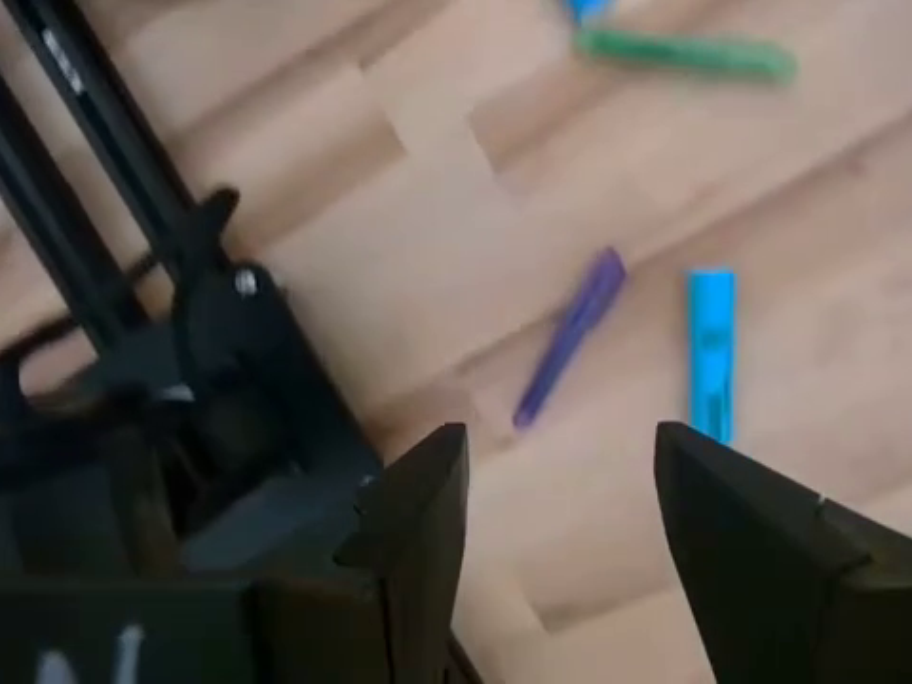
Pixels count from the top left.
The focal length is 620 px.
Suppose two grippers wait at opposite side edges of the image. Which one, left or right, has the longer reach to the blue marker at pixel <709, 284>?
left
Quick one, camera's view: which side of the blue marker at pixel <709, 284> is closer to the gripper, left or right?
left
